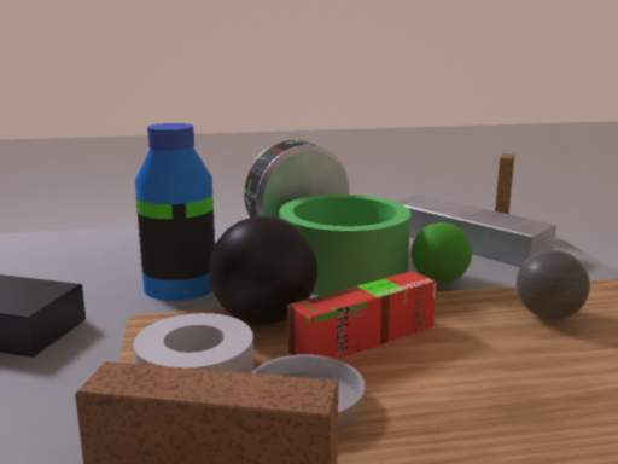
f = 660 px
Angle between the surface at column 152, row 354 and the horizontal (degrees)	1
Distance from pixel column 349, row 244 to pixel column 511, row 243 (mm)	145
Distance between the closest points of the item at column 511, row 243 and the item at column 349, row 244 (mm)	56
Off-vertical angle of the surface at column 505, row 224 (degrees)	88
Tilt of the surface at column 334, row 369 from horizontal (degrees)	81
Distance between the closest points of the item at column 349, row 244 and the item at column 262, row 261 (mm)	18
